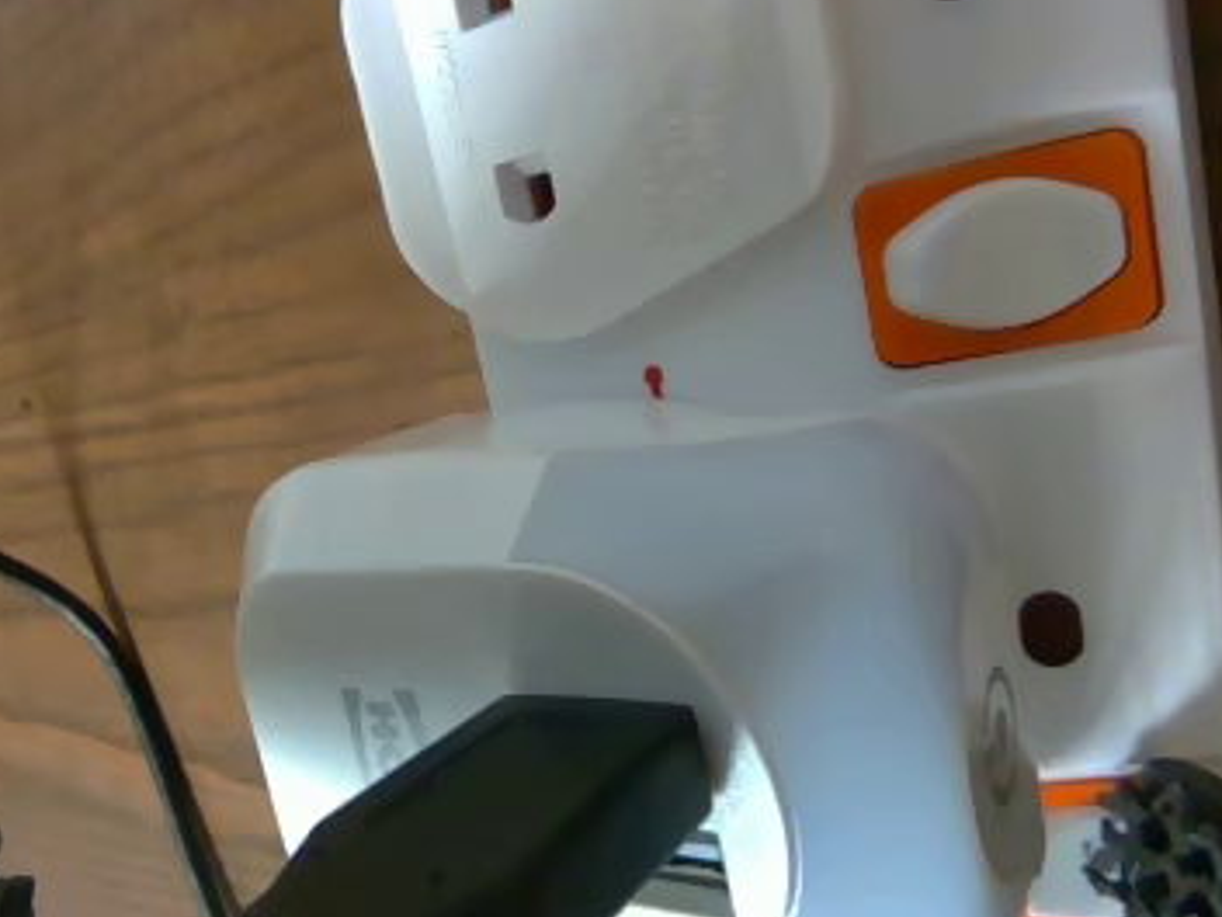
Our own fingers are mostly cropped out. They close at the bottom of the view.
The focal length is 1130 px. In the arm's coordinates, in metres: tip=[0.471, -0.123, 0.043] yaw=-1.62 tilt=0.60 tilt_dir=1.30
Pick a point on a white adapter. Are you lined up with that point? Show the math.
White adapter: at (775, 92)
Where the gripper would land if lowered vertically: (773, 654)
Gap right in the picture: about 0.008 m
Gap up in the picture: about 0.064 m
Picture right, in the arm's axes = (cos(yaw), sin(yaw)) = (cos(-1.62), sin(-1.62)) = (-0.049, -0.999)
Picture up, in the arm's axes = (-sin(yaw), cos(yaw)) = (0.999, -0.049)
Move = gap right * picture right + gap up * picture up = 0.008 * (-0.049, -0.999) + 0.064 * (0.999, -0.049) = (0.064, -0.011) m
New position = tip + move = (0.471, -0.123) + (0.064, -0.011) = (0.535, -0.134) m
Distance to move = sqrt(0.064^2 + (-0.011)^2) = 0.065 m
Lined up (within 0.02 m)? 0.065 >= 0.02, so no
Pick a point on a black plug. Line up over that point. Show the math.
Black plug: at (442, 897)
Where the gripper would land if lowered vertically: (773, 654)
Gap right in the picture: about 0.014 m, ignoring height (the point only appears left of the landing spot because of the viewpoint)
Gap up in the picture: about 0.024 m, ignoring height (the point only appears below the landing spot because of the viewpoint)
Picture right, in the arm's axes = (cos(yaw), sin(yaw)) = (cos(-1.62), sin(-1.62)) = (-0.049, -0.999)
Picture up, in the arm's axes = (-sin(yaw), cos(yaw)) = (0.999, -0.049)
Move = gap right * picture right + gap up * picture up = 0.014 * (-0.049, -0.999) + 0.024 * (0.999, -0.049) = (0.023, -0.015) m
New position = tip + move = (0.471, -0.123) + (0.023, -0.015) = (0.494, -0.138) m
Distance to move = sqrt(0.023^2 + (-0.015)^2) = 0.027 m
Already lined up (within 0.02 m)? 0.027 >= 0.02, so no
